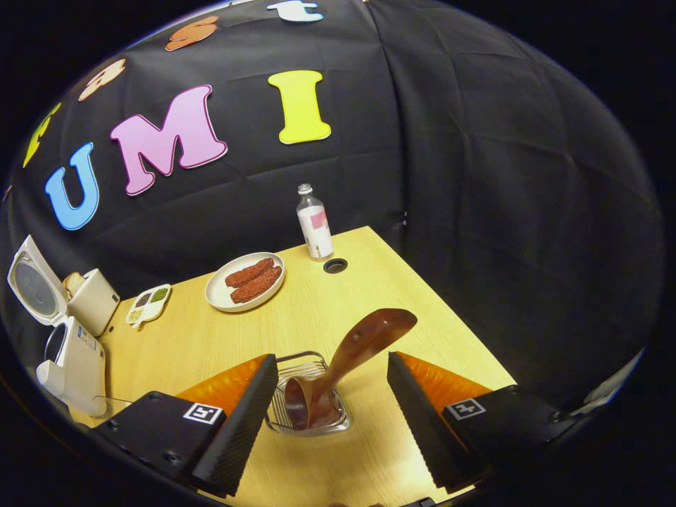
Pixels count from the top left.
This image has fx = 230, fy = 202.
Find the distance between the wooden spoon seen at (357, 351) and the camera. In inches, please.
roughly 4.7 inches
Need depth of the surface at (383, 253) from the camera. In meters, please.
roughly 0.512 meters
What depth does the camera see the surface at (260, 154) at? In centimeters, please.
roughly 57.3 centimeters
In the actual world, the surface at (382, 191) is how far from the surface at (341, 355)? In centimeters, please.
roughly 77.4 centimeters
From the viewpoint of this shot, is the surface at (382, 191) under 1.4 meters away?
yep
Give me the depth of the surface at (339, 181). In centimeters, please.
roughly 71.7 centimeters
